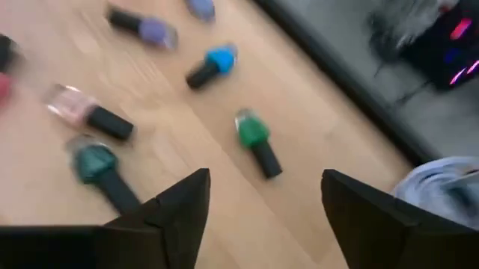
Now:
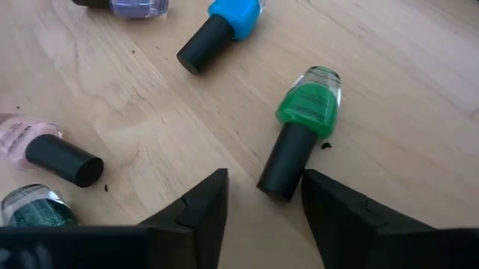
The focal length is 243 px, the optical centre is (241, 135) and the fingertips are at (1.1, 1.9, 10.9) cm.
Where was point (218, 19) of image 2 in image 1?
[212, 61]
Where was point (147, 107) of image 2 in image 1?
[160, 102]
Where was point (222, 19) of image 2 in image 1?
[214, 62]
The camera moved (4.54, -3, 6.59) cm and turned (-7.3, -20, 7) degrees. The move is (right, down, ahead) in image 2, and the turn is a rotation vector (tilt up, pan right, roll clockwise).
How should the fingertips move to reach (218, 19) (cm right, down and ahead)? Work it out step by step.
In image 1: (212, 61)
Lens distortion: small
Corrected for the turn = (212, 61) rotated by (7.3, 20, -7) degrees = (287, 23)
Shift in x = 287 − 218 = 69 px
Pixels from centre = 287 − 241 = 46 px
Depth = (focal length × move right − pixels from centre × move ahead) / shift = (243 × 4.54 − 46 × 6.59) / 69 = (1103.22 − 303.14) / 69 = 800.08 / 69 = 11.6 cm
Right of the camera = (x − centre x) × depth / focal length = (218 − 241) × 11.6 / 243 = -1.1 cm
Down from the camera = (y − centre y) × depth / focal length = (19 − 135) × 11.6 / 243 = -5.5 cm
From the fingertips = (right, down, depth) − fingertips = (-1.1, -5.5, 11.6) − (1.1, 1.9, 10.9) = (-2.2, -7.4, 0.7) cm
Would the fingertips close on that exact spot? no
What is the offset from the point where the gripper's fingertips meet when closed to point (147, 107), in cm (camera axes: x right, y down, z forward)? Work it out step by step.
In image 1: (160, 102)
Lens distortion: small
Corrected for the turn = (160, 102) rotated by (7.3, 20, -7) degrees = (242, 77)
Shift in x = 242 − 147 = 95 px
Pixels from centre = 242 − 241 = 1 px
Depth = (focal length × move right − pixels from centre × move ahead) / shift = (243 × 4.54 − 1 × 6.59) / 95 = (1103.22 − 6.59) / 95 = 1096.63 / 95 = 11.5 cm
Right of the camera = (x − centre x) × depth / focal length = (147 − 241) × 11.5 / 243 = -4.4 cm
Down from the camera = (y − centre y) × depth / focal length = (107 − 135) × 11.5 / 243 = -1.3 cm
From the fingertips = (right, down, depth) − fingertips = (-4.4, -1.3, 11.5) − (1.1, 1.9, 10.9) = (-5.5, -3.2, 0.6) cm
Would the fingertips close on that exact spot? no
